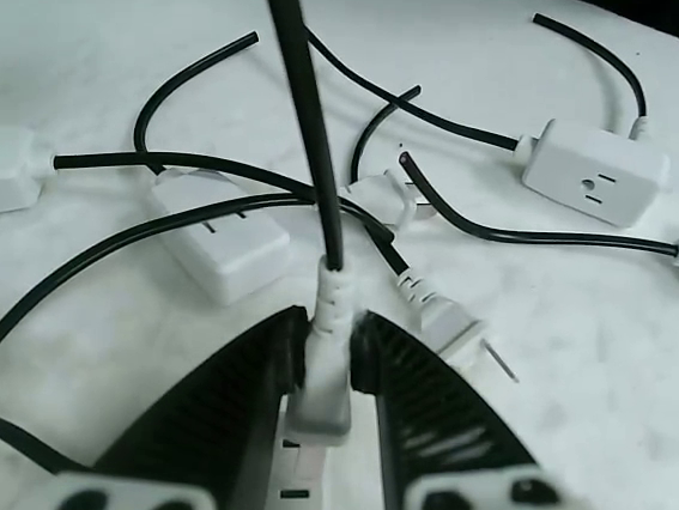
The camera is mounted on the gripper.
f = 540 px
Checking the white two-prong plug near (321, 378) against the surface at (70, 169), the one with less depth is the white two-prong plug near (321, 378).
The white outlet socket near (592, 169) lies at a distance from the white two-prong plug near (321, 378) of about 14.6 cm.
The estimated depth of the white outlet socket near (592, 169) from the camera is 21.1 cm.
